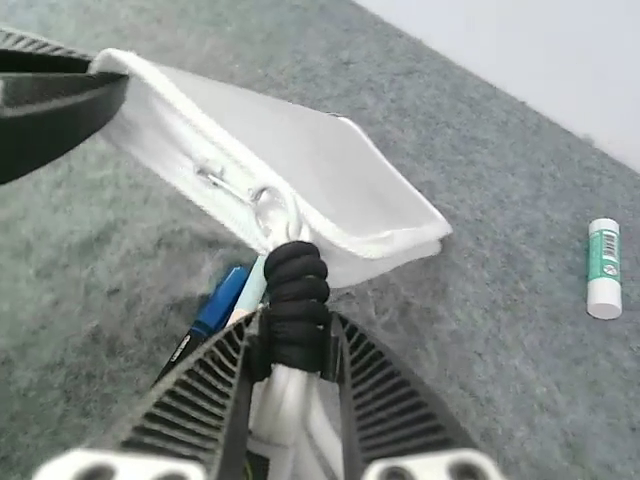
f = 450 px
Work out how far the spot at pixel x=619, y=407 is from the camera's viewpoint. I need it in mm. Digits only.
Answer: 294
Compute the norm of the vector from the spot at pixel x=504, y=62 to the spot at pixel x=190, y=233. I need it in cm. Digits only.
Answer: 34.9
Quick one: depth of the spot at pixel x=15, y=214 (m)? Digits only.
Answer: 0.288
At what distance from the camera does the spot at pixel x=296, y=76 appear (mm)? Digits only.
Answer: 423
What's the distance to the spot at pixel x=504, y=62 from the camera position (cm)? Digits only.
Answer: 44.9
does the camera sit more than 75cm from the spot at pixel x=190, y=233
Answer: no
